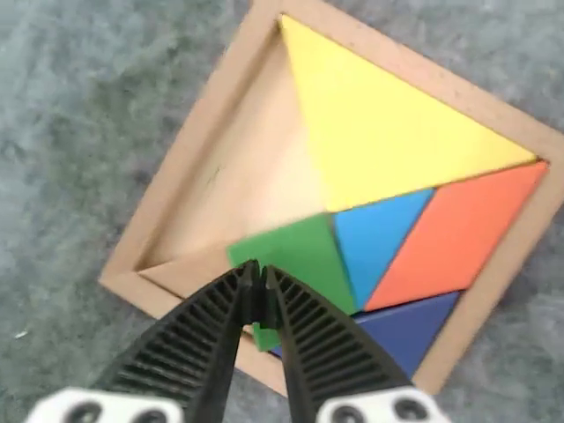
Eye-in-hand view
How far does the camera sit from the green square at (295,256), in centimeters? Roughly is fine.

Roughly 14 centimeters.

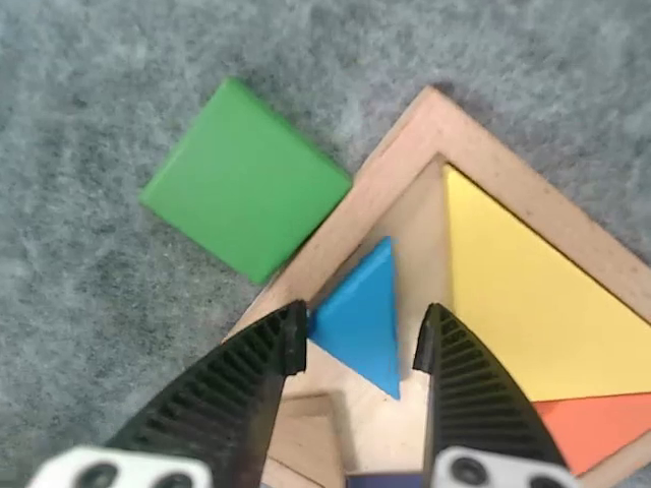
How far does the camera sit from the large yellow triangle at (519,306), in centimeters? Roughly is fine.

Roughly 12 centimeters.

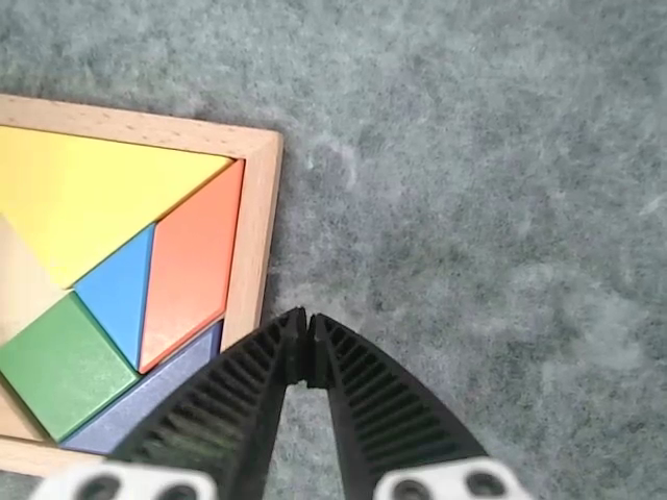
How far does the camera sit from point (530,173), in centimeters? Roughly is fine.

Roughly 15 centimeters.

